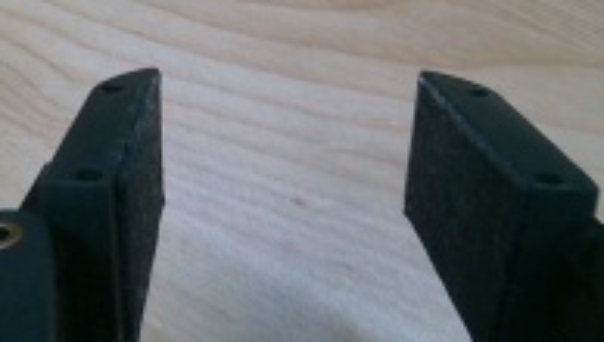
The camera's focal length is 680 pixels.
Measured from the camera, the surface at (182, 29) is 0.169 m away.
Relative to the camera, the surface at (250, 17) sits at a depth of 0.173 m.
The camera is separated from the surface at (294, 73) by 0.164 m.
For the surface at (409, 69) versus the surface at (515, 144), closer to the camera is the surface at (515, 144).
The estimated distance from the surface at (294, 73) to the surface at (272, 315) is 0.060 m.
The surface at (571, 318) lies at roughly 0.078 m from the camera.
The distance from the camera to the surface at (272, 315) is 0.132 m.
